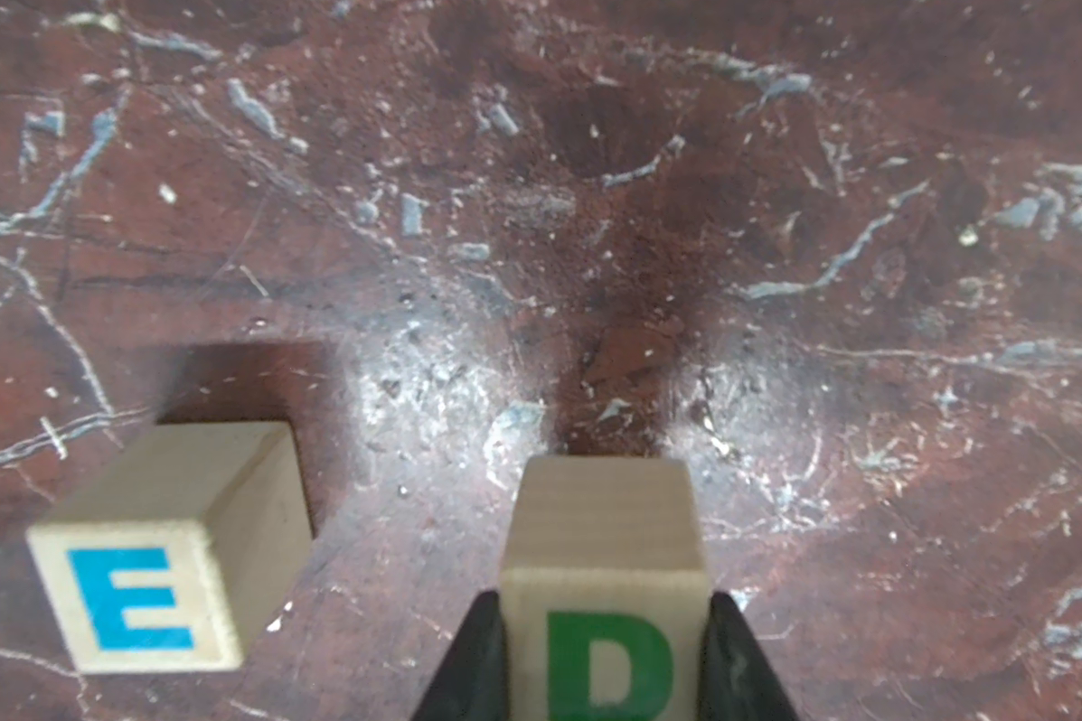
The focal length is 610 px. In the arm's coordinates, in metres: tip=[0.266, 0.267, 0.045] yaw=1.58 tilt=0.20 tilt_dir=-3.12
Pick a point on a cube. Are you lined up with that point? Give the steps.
Cube: pixel (606, 587)
Spot straight below the gripper: (606, 622)
Error right in the image ≈ 0.000 m
Error up in the image ≈ 0.012 m
Image right, in the arm's axes = (cos(yaw), sin(yaw)) = (cos(1.58), sin(1.58)) = (-0.009, 1.000)
Image up, in the arm's axes = (-sin(yaw), cos(yaw)) = (-1.000, -0.009)
Move = error right × image right + error up × image up = 0.000 × (-0.009, 1.000) + 0.012 × (-1.000, -0.009) = (-0.012, 0.000) m
Goal = tip + move = (0.266, 0.267) + (-0.012, 0.000) = (0.254, 0.267) m
Distance to move = √((-0.012)² + 0.000²) = 0.012 m
Lined up (within 0.02 m)? 0.012 < 0.02, so yes
